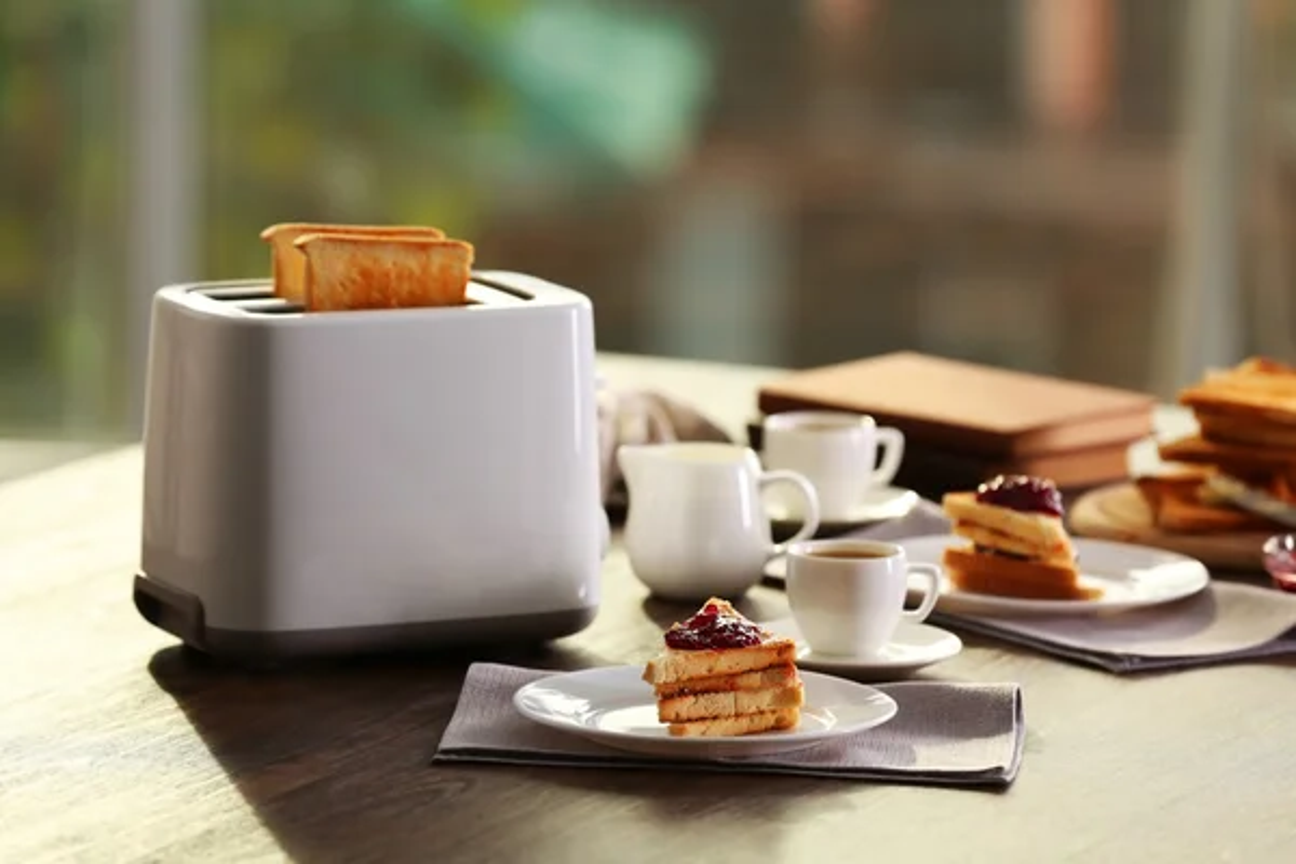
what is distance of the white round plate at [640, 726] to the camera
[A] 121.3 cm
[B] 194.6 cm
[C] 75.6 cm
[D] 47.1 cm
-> B
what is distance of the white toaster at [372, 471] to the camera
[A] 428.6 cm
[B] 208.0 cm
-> B
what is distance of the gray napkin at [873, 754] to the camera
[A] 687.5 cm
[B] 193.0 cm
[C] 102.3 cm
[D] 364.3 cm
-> B
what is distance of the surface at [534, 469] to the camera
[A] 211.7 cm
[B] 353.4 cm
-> A
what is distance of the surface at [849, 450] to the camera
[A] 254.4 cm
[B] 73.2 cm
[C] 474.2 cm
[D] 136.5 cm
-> A
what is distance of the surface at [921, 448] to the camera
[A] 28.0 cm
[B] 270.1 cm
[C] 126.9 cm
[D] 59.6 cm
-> B
